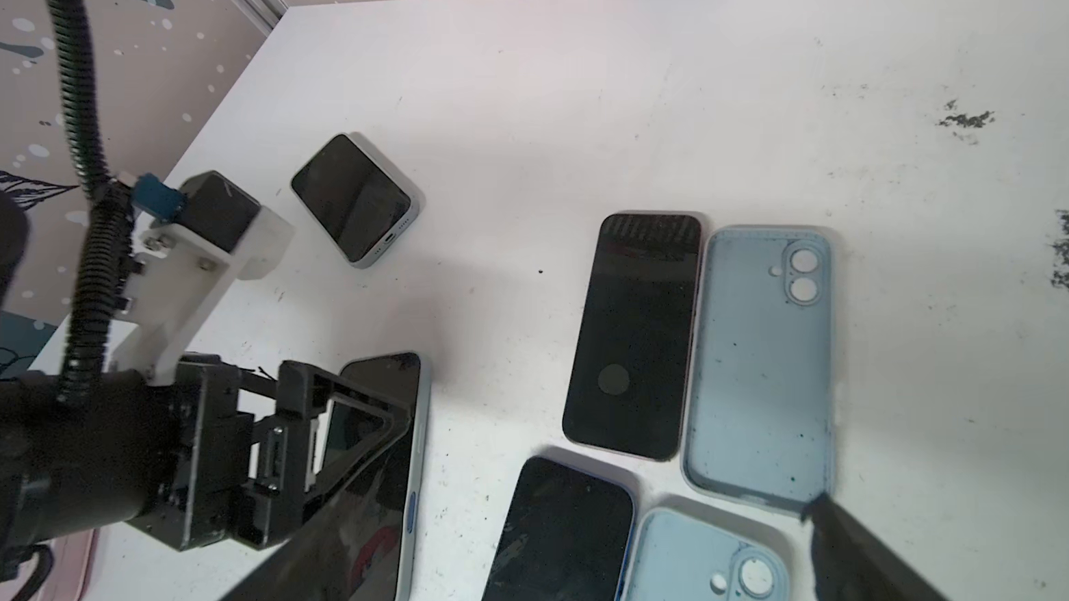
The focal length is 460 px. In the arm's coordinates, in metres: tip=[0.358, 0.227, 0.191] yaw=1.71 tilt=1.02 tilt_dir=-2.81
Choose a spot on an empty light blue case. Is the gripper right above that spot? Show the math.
Empty light blue case: pixel (703, 599)
Spot straight below the gripper: (684, 544)
Gap right in the picture ≈ 0.007 m
Gap up in the picture ≈ -0.022 m
Picture right, in the arm's axes = (cos(yaw), sin(yaw)) = (cos(1.71), sin(1.71)) = (-0.139, 0.990)
Picture up, in the arm's axes = (-sin(yaw), cos(yaw)) = (-0.990, -0.139)
Move = gap right × picture right + gap up × picture up = 0.007 × (-0.139, 0.990) + (-0.022) × (-0.990, -0.139) = (0.021, 0.010) m
Target = tip + move = (0.358, 0.227) + (0.021, 0.010) = (0.379, 0.237) m
Length of the move = √(0.021² + 0.010²) = 0.023 m
Lined up (within 0.02 m)? 0.023 ≥ 0.02, so no
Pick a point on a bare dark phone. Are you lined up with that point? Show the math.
Bare dark phone: pixel (554, 570)
Spot straight below the gripper: (684, 544)
Gap right in the picture ≈ -0.069 m
Gap up in the picture ≈ -0.012 m
Picture right, in the arm's axes = (cos(yaw), sin(yaw)) = (cos(1.71), sin(1.71)) = (-0.139, 0.990)
Picture up, in the arm's axes = (-sin(yaw), cos(yaw)) = (-0.990, -0.139)
Move = gap right × picture right + gap up × picture up = -0.069 × (-0.139, 0.990) + (-0.012) × (-0.990, -0.139) = (0.021, -0.067) m
Target = tip + move = (0.358, 0.227) + (0.021, -0.067) = (0.379, 0.160) m
Length of the move = √(0.021² + (-0.067)²) = 0.070 m
Lined up (within 0.02 m)? 0.070 ≥ 0.02, so no
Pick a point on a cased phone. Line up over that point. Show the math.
Cased phone: pixel (353, 200)
Spot straight below the gripper: (684, 544)
Gap right in the picture ≈ -0.266 m
Gap up in the picture ≈ 0.251 m
Picture right, in the arm's axes = (cos(yaw), sin(yaw)) = (cos(1.71), sin(1.71)) = (-0.139, 0.990)
Picture up, in the arm's axes = (-sin(yaw), cos(yaw)) = (-0.990, -0.139)
Move = gap right × picture right + gap up × picture up = -0.266 × (-0.139, 0.990) + 0.251 × (-0.990, -0.139) = (-0.212, -0.298) m
Target = tip + move = (0.358, 0.227) + (-0.212, -0.298) = (0.146, -0.071) m
Length of the move = √((-0.212)² + (-0.298)²) = 0.366 m
Already lined up (within 0.02 m)? 0.366 ≥ 0.02, so no
